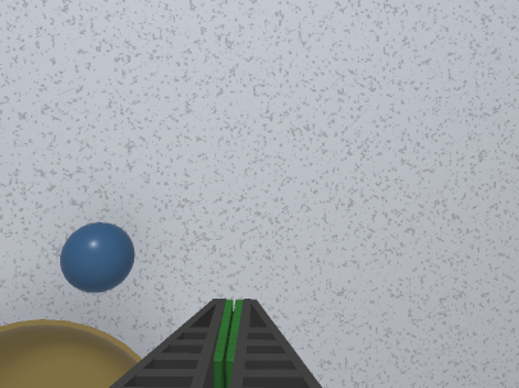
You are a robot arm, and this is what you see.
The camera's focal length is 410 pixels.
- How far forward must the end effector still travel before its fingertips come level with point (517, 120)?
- 16.1 cm
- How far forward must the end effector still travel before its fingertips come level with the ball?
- 9.3 cm
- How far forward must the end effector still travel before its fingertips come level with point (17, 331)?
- 9.9 cm
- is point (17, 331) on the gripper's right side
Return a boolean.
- false
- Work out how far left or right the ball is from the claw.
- left: 8.1 cm
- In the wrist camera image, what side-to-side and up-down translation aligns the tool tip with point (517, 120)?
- right: 17.7 cm; up: 5.3 cm
